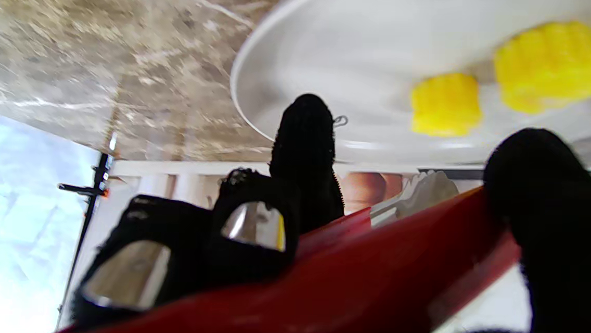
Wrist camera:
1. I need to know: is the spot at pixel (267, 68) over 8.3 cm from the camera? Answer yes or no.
yes
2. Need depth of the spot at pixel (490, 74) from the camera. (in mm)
I'd estimate 199 mm.
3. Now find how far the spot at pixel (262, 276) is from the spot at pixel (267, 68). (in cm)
I get 16.3 cm.
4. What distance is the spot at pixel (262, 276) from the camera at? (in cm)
6.3 cm, roughly.
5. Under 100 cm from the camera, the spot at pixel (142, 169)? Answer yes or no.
yes
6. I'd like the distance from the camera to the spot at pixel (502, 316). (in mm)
Somewhere near 437 mm.
